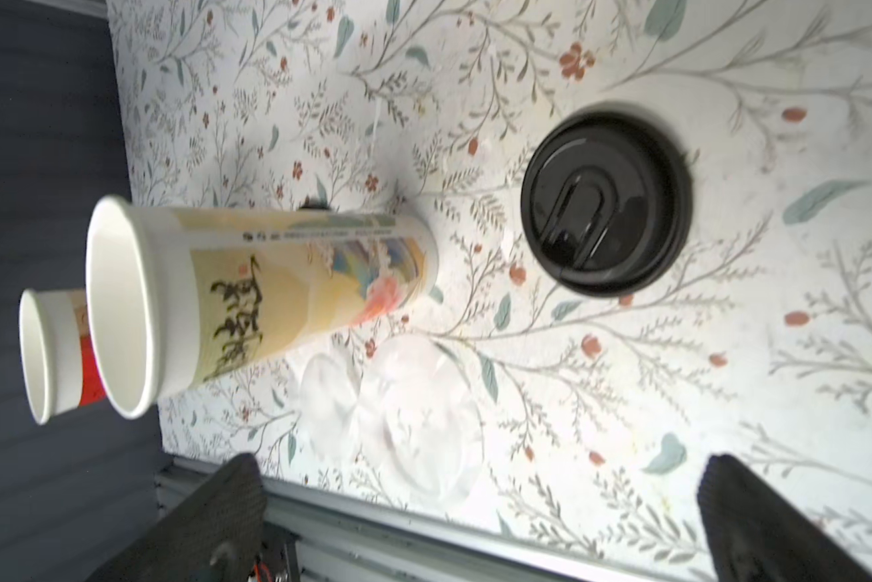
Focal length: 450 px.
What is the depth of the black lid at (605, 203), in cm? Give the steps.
Physical size ≈ 8.4 cm
Edge pixels: (521, 203), (691, 203)
Size in the image = 691 - 521 = 170 px
Distance = focal length × physical size / size in the image = 450 × 8.4 / 170 = 22.2 cm
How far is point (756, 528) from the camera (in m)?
0.078
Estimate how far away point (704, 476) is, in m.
0.096
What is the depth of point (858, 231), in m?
0.174
